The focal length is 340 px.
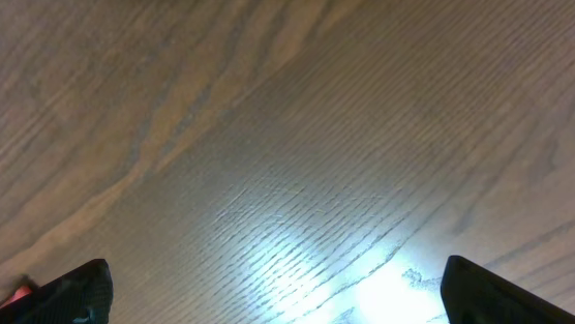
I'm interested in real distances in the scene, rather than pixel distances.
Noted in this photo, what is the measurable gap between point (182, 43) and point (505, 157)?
0.801ft

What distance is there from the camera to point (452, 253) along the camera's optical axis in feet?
0.86

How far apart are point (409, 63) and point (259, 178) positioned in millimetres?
133

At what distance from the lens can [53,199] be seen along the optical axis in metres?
0.25

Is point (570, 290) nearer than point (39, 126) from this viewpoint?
No

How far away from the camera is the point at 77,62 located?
232mm

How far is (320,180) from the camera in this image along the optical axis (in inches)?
9.86

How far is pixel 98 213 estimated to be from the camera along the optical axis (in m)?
0.26

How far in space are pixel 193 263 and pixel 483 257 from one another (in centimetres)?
22.6

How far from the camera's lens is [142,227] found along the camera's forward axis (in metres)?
0.26

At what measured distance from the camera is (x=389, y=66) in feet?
0.77

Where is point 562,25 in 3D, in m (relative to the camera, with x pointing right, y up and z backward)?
(0.183, 0.091, -0.229)

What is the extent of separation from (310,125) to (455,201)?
12.2 centimetres

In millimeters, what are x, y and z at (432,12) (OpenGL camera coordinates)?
(97, 100, -227)

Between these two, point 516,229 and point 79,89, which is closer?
point 79,89

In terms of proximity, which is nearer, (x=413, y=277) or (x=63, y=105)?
(x=63, y=105)

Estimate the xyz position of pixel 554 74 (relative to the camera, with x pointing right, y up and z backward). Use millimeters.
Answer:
(183, 60, -235)

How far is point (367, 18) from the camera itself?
227mm

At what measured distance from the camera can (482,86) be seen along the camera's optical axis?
237 mm

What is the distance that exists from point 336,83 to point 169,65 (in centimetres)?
11.8

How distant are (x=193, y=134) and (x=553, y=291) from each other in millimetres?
305
